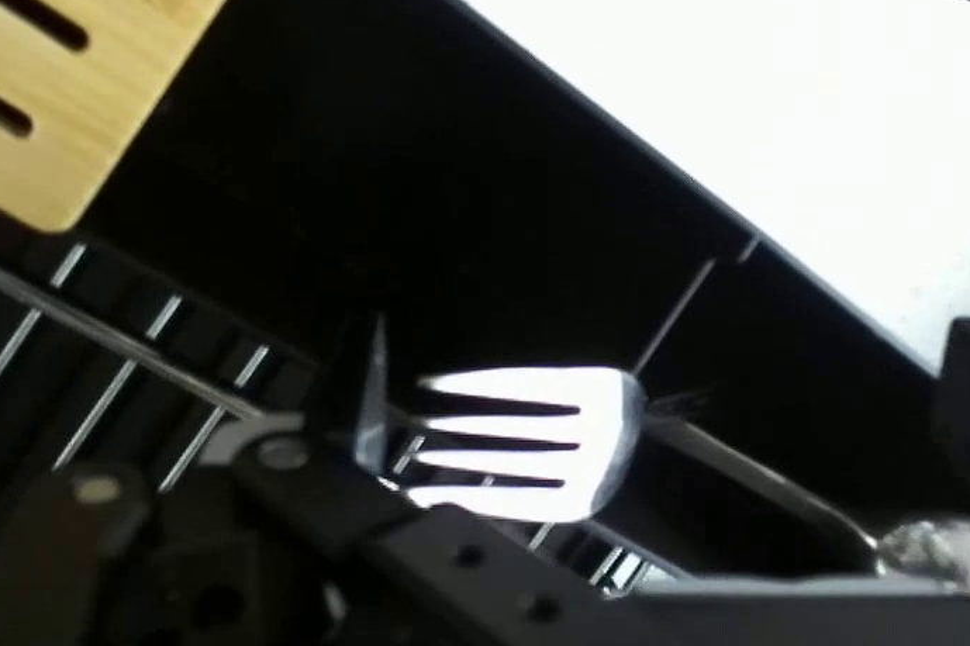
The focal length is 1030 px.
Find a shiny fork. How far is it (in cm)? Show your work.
Pixel: (535, 421)
Edges: (523, 368), (523, 520)
Span in the image = 520 - 368 = 152 px
Physical span: about 2.6 cm
Depth = focal length * physical span / span in the image = 1030 * 2.6 / 152 = 17.6 cm
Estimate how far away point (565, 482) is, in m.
0.177
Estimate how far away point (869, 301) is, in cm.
42.8
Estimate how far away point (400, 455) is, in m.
0.175
